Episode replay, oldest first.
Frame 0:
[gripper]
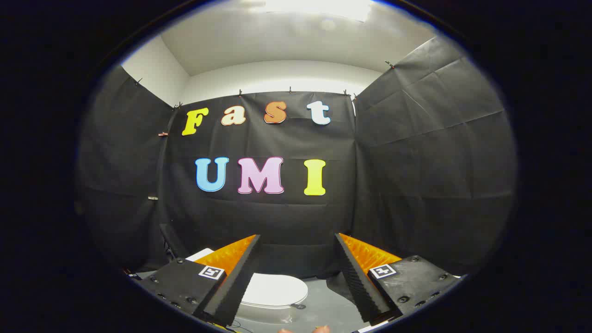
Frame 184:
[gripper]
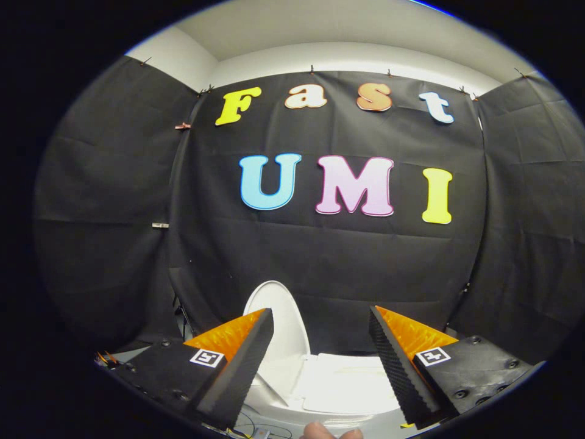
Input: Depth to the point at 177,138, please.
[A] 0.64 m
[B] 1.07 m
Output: B
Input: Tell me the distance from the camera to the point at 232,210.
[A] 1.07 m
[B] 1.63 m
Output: A
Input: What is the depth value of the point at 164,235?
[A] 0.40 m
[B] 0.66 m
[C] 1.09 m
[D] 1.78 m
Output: C
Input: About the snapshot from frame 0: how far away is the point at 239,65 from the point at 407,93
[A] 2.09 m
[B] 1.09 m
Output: A
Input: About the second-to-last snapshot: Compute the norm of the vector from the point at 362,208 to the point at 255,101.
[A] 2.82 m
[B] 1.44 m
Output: B
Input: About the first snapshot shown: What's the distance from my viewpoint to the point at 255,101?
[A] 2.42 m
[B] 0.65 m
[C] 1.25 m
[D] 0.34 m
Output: C
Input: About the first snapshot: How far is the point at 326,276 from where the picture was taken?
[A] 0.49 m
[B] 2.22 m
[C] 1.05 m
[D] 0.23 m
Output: C
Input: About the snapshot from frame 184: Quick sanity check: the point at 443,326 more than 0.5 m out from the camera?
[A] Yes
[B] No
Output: A
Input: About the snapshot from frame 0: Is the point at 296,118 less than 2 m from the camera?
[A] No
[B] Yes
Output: B
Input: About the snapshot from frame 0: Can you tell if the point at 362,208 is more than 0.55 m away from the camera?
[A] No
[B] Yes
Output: B
